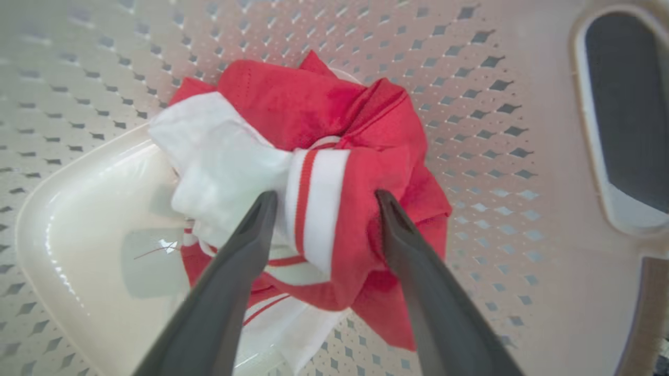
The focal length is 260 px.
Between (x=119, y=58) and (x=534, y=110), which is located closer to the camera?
(x=119, y=58)

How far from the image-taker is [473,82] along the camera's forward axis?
0.426 feet

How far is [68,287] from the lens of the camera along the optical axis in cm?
13.9

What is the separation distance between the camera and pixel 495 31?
0.109 metres

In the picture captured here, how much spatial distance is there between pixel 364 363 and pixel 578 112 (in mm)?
181

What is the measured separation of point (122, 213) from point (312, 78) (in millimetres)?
145

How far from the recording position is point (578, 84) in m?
0.100

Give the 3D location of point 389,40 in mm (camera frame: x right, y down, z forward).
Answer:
(30, -77, 140)

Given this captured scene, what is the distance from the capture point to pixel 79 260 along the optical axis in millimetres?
146

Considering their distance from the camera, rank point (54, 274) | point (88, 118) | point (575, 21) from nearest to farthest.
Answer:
point (575, 21) → point (88, 118) → point (54, 274)

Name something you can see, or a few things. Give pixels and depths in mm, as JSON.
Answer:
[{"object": "garment", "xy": [323, 130], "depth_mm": 151}]

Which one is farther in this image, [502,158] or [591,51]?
[502,158]

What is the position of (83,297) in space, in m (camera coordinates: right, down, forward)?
(-0.151, 0.071, 0.145)

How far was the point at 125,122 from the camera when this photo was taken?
128 mm

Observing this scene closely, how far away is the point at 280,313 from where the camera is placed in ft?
0.617

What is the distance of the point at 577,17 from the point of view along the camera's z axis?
0.088 m

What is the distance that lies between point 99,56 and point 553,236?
0.218 m

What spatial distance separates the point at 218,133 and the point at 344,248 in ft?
0.262
